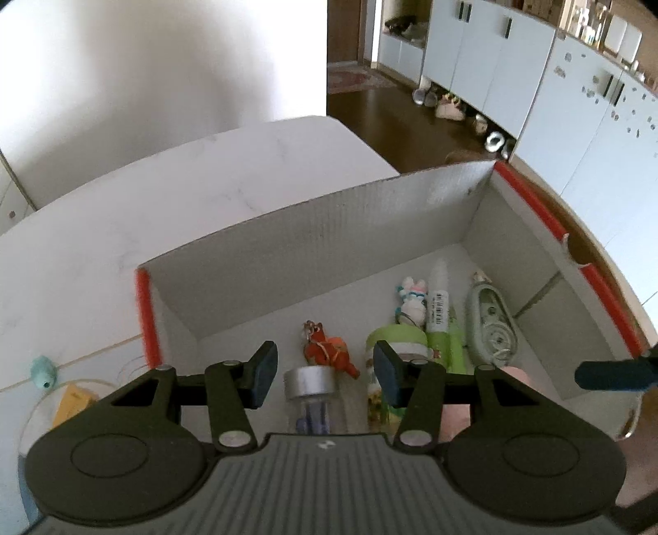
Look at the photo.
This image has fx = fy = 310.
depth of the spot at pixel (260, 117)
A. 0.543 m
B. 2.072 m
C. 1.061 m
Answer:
C
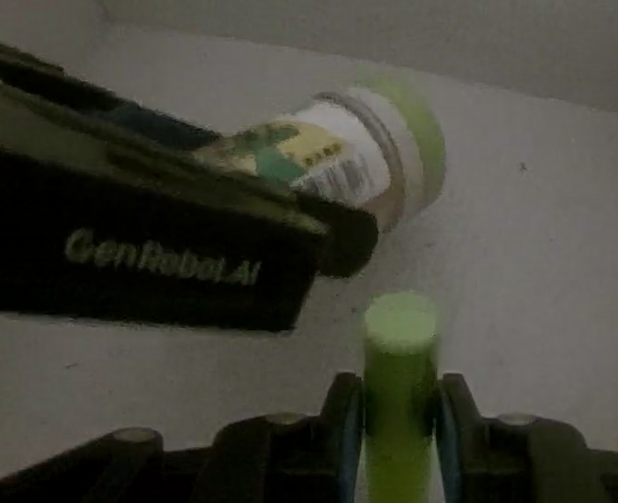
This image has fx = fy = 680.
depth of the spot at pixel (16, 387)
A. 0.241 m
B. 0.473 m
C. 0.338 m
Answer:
A
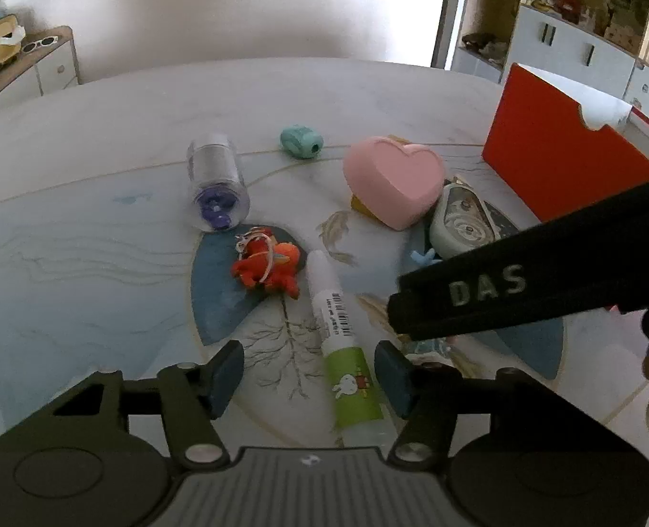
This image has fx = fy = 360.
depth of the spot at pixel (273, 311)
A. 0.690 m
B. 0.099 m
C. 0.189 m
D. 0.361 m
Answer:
C
